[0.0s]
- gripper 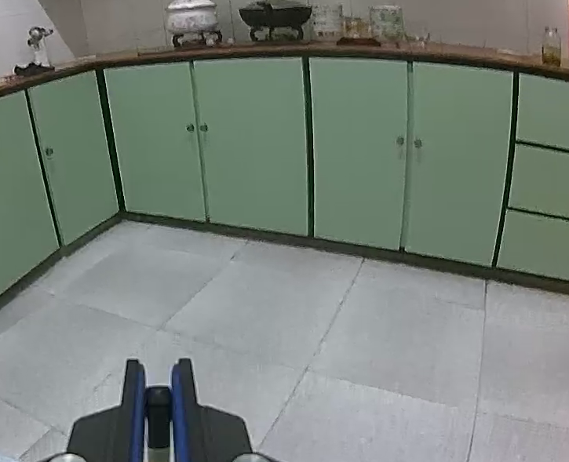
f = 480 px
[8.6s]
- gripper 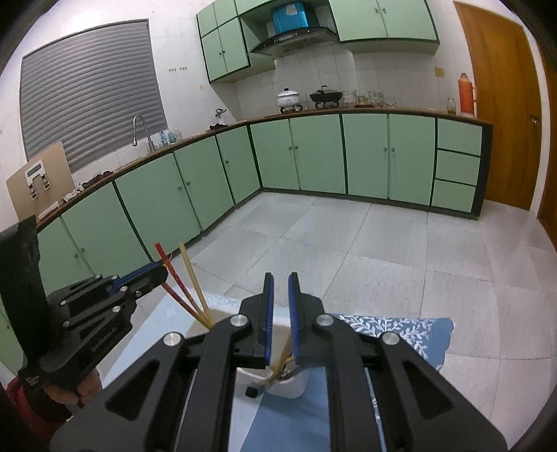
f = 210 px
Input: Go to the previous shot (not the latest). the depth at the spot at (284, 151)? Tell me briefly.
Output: Approximately 1.82 metres.
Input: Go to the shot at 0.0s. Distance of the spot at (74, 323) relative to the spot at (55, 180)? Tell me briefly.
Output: 0.65 metres or so.
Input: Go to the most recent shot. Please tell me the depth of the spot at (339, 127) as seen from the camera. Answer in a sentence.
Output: It's 1.49 metres away.
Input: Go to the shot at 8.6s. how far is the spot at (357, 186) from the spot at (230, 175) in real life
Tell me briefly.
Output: roughly 1.12 metres
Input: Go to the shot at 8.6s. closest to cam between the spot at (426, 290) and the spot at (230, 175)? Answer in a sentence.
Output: That's the spot at (426, 290).
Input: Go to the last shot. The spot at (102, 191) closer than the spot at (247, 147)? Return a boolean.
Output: True
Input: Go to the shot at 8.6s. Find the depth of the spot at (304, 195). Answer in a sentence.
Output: I'd say 2.05 metres.
